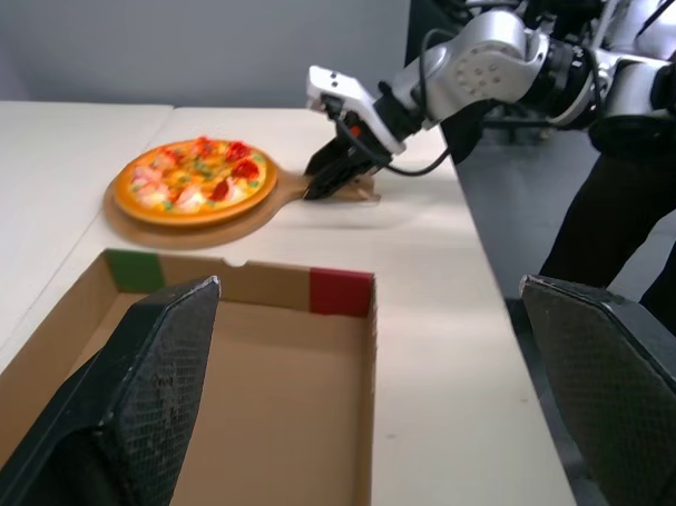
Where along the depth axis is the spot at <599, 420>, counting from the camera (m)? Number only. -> 0.074
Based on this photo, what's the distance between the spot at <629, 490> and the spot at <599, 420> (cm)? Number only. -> 1.1
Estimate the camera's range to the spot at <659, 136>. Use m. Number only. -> 0.344
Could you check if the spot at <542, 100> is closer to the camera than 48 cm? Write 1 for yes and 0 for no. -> 1
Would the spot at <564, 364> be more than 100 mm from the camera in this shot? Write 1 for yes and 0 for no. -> 0
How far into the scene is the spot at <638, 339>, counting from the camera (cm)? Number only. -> 6.7
